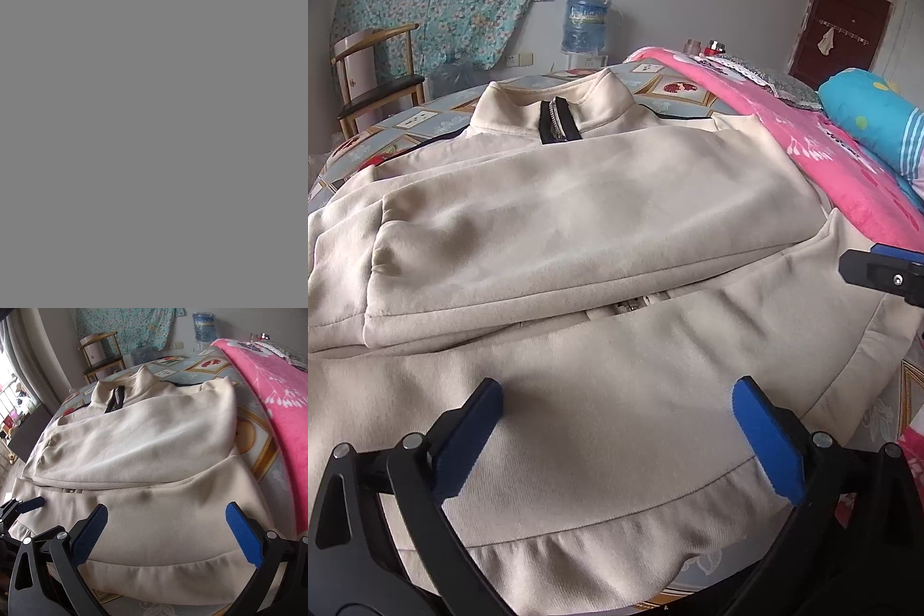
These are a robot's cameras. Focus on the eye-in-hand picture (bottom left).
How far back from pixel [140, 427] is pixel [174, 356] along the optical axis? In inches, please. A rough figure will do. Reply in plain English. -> Around 11 in, I think.
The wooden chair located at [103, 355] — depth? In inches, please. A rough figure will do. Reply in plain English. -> Depth: 55 in.
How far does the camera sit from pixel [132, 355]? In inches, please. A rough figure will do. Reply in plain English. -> About 56 in from the camera.
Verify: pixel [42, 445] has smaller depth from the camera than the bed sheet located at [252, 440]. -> nope
